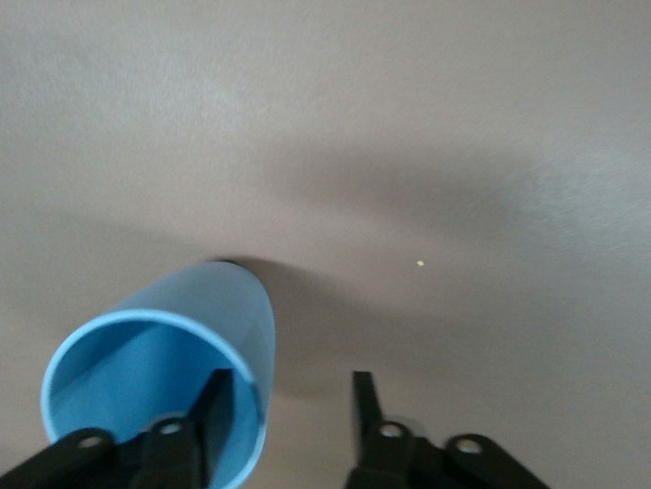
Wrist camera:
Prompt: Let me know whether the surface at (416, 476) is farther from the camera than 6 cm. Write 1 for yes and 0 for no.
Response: 1

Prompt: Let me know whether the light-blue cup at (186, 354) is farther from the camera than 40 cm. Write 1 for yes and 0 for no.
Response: 0

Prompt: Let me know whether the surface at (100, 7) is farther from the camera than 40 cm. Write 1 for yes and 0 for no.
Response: 0

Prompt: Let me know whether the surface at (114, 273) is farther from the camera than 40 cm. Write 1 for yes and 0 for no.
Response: 0

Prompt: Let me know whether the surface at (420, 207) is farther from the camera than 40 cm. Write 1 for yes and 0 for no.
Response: 0

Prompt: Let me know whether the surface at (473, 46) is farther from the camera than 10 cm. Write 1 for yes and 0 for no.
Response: 1

